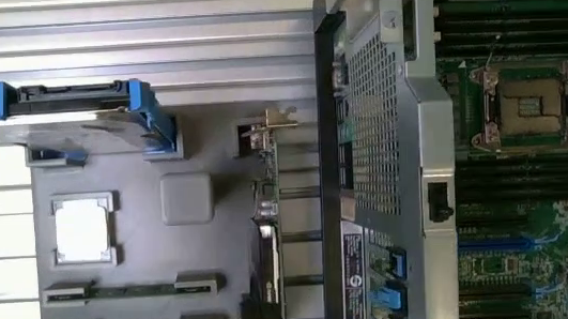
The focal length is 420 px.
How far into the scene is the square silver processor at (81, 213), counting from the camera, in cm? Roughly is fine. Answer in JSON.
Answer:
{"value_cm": 36}
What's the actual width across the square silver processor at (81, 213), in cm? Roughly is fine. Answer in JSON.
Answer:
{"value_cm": 5}
